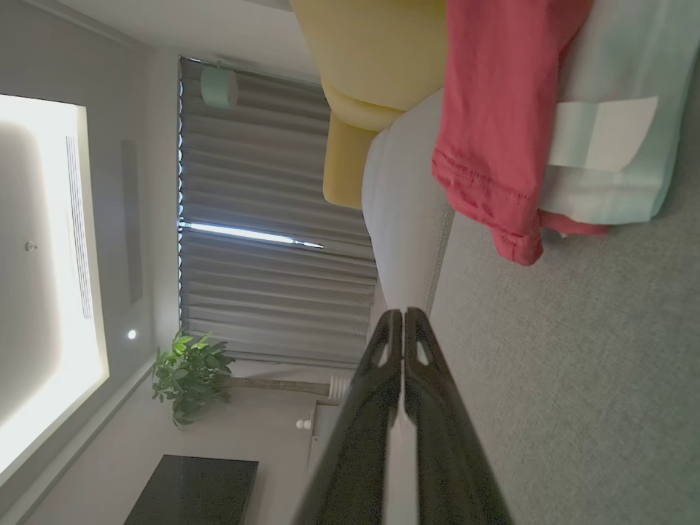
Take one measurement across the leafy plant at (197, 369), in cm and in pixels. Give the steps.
Real span ≈ 76.5 cm
Edges: (153, 394), (225, 355)
Span in pixels = √((225 − 153)² + (394 − 355)²) = 82 px
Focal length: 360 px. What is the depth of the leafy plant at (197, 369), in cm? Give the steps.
Depth = focal length × real span ÷ span in pixels = 360 × 76.5 ÷ 82 = 335.9 cm
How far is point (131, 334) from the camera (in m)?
3.498
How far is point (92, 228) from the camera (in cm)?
273.3
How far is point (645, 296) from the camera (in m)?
0.140
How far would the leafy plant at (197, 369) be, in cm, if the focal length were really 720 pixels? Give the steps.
Depth = focal length × real span ÷ span in pixels = 720 × 76.5 ÷ 82 = 671.7 cm
